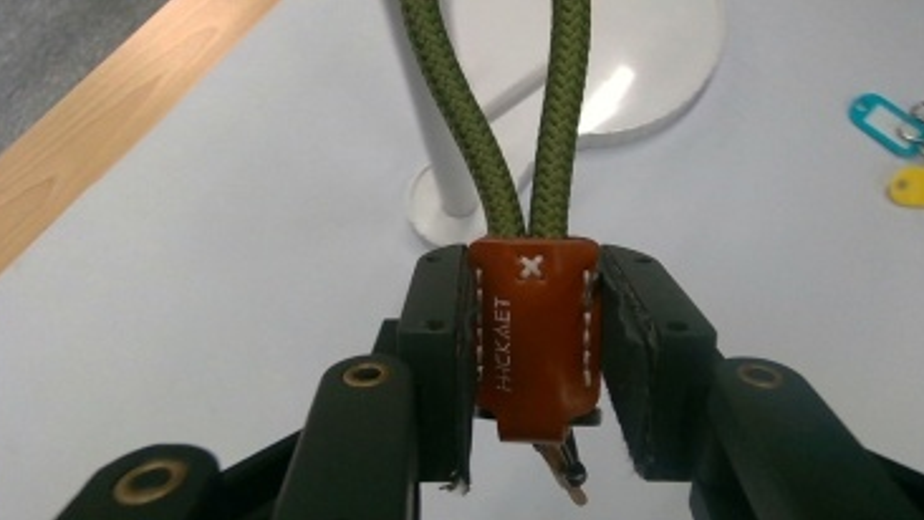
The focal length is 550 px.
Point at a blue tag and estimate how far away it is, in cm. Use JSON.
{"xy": [887, 124], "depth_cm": 32.5}
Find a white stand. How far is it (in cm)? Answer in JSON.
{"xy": [657, 34], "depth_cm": 32.8}
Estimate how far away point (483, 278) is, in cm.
10.0
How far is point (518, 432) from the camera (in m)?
0.103
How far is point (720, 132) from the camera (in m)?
0.327
